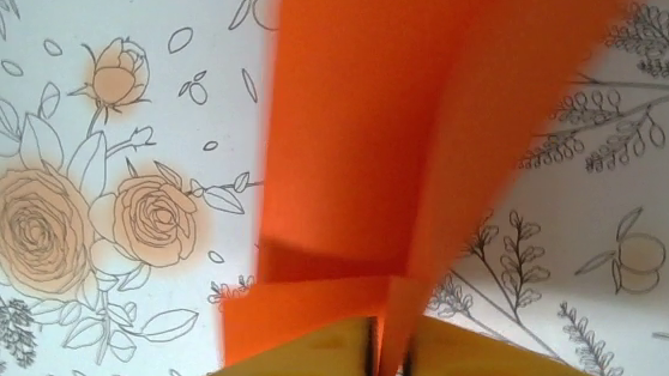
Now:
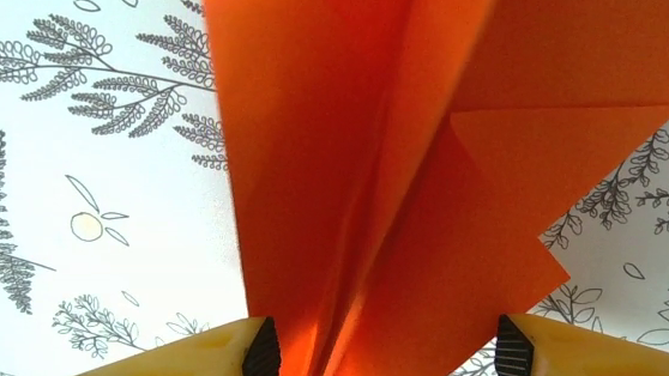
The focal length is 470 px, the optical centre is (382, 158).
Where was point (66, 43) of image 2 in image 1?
out of view
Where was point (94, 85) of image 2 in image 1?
out of view
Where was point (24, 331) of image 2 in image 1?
out of view
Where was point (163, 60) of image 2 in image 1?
out of view
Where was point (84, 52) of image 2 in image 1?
out of view
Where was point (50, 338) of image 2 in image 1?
out of view
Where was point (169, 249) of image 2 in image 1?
out of view
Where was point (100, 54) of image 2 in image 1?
out of view
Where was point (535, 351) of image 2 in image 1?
on the gripper
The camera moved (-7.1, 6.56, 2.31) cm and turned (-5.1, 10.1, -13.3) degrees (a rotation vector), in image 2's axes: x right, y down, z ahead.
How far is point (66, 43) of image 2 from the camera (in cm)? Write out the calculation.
Match in image 1: out of view, so can't triangulate
Depth by eye ≈ 10.8 cm
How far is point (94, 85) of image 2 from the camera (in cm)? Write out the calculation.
Match in image 1: out of view, so can't triangulate
Depth by eye ≈ 10.9 cm
